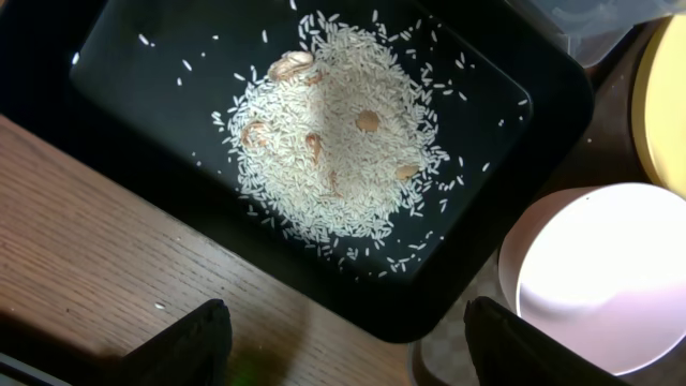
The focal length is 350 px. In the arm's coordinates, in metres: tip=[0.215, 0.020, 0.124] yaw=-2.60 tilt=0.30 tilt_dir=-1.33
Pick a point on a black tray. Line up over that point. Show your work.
Black tray: pixel (134, 122)
Going straight down, the gripper lands at: (325, 211)
Error right in the image ≈ -0.114 m
Error up in the image ≈ 0.055 m
Image right, in the arm's axes = (cos(yaw), sin(yaw)) = (cos(-2.60), sin(-2.60)) = (-0.857, -0.516)
Image up, in the arm's axes = (-sin(yaw), cos(yaw)) = (0.516, -0.857)
Move = error right × image right + error up × image up = -0.114 × (-0.857, -0.516) + 0.055 × (0.516, -0.857) = (0.126, 0.012) m
Target = tip + move = (0.215, 0.020) + (0.126, 0.012) = (0.341, 0.032) m
Distance to move = √(0.126² + 0.012²) = 0.127 m
Lined up before moving (within 0.02 m)? 0.127 ≥ 0.02, so no
